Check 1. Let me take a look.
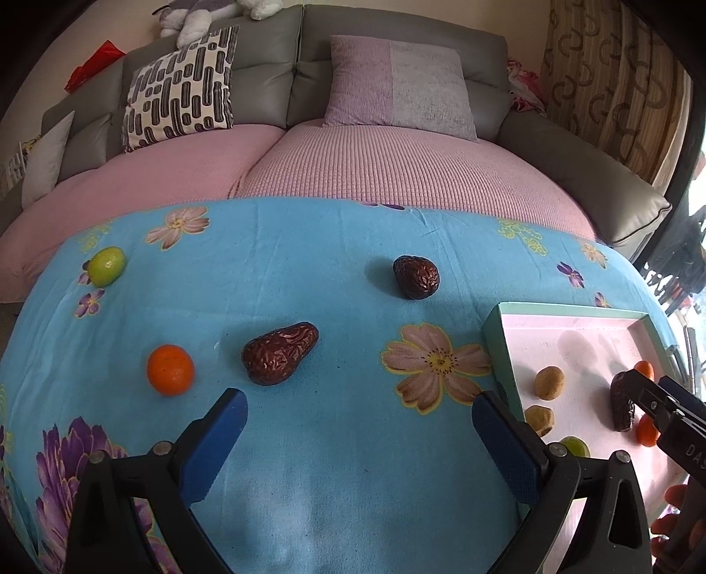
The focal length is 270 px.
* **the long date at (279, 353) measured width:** 29 mm
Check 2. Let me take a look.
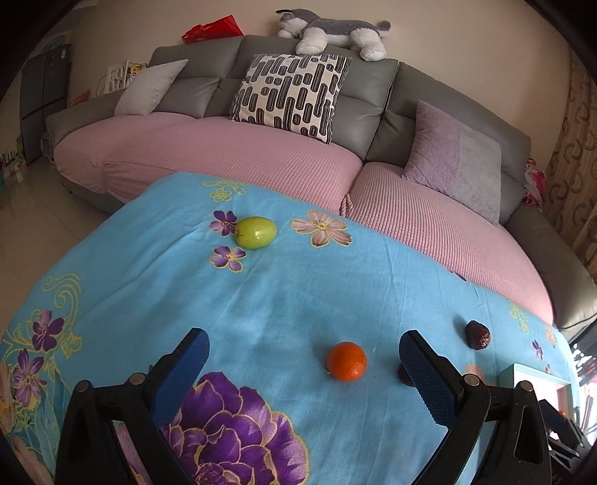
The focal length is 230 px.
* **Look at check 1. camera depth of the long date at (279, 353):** 156 mm
